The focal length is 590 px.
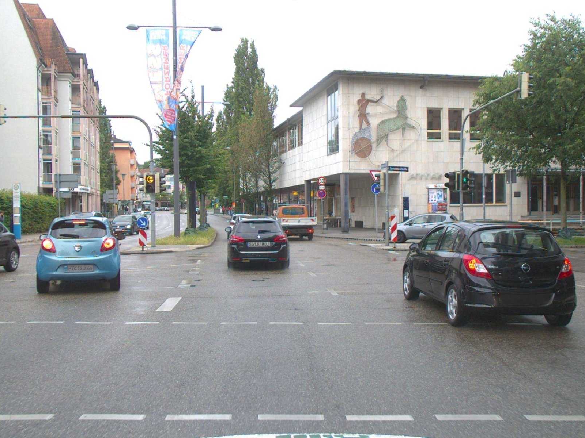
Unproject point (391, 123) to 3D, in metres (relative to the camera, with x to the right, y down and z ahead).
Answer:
(6.58, -6.08, 39.29)

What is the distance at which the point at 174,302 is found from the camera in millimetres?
10782

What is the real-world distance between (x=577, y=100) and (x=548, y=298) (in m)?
21.3

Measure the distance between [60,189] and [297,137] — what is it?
22.3 metres

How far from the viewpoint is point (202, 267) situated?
17398mm

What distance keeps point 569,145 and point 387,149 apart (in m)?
16.3

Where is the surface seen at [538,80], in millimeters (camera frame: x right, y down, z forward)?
(10133, -5442, 24327)

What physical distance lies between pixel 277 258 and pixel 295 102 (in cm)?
3298

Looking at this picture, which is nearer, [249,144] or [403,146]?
[403,146]

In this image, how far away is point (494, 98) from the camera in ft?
83.0

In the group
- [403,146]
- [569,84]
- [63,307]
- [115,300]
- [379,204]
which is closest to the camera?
[63,307]

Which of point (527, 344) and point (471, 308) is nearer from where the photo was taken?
point (527, 344)

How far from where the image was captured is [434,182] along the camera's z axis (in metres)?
40.1

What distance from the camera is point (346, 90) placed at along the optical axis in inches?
1519

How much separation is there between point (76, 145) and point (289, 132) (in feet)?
83.7

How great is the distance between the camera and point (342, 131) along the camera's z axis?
38.6 metres

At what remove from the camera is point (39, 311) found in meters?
9.90

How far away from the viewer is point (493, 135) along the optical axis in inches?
995

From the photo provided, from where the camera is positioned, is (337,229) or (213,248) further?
(337,229)

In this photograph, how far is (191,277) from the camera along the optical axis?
49.4 ft

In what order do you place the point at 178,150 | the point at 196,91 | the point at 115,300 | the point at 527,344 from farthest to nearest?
the point at 196,91, the point at 178,150, the point at 115,300, the point at 527,344

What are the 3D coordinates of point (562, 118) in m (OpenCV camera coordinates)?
(12.14, -4.30, 26.53)

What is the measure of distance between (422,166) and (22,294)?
3177 centimetres
